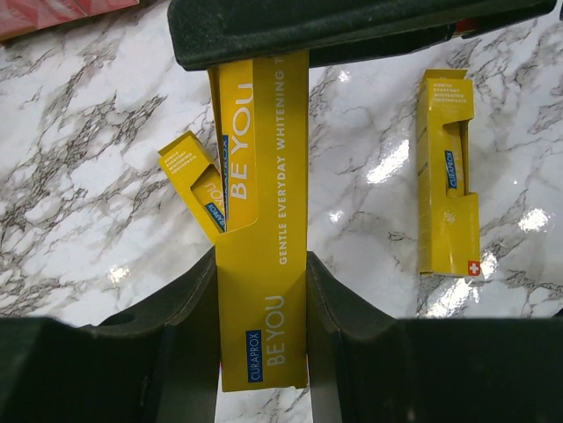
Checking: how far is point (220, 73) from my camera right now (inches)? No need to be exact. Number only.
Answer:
5
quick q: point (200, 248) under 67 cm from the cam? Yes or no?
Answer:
Yes.
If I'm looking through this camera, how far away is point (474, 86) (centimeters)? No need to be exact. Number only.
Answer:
31
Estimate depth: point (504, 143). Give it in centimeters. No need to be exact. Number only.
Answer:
30
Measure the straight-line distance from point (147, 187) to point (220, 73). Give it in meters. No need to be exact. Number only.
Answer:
0.24
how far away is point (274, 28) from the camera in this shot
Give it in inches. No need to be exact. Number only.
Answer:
3
